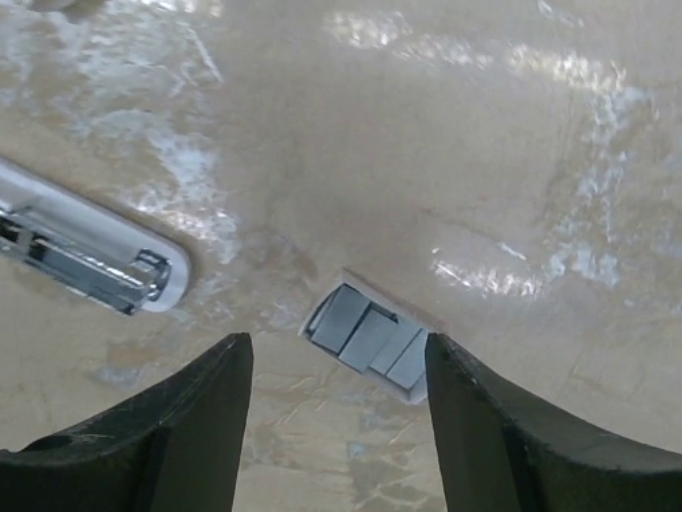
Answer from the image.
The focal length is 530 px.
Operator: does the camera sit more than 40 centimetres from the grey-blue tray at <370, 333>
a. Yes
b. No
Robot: b
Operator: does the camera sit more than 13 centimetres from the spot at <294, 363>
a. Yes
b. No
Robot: a
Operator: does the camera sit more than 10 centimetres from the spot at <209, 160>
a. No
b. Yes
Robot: b
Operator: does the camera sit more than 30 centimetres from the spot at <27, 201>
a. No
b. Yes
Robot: a
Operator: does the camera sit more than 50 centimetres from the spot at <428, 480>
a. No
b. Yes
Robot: a
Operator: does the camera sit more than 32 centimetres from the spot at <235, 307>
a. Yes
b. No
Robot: b
